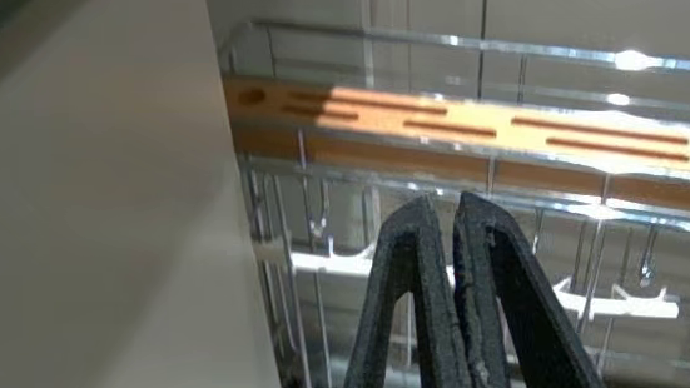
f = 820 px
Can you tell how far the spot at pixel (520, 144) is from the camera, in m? 0.556
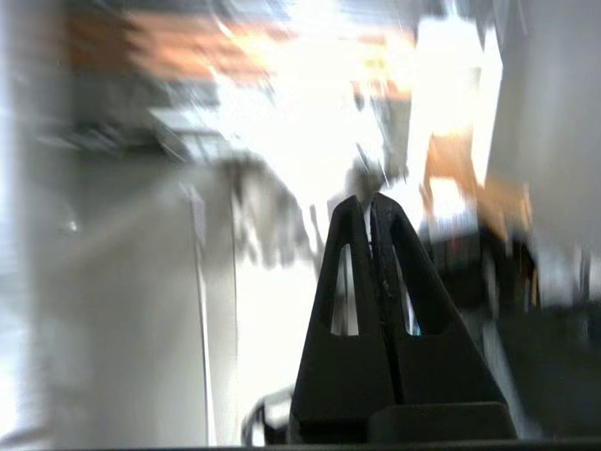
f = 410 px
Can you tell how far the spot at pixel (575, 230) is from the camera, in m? 0.317
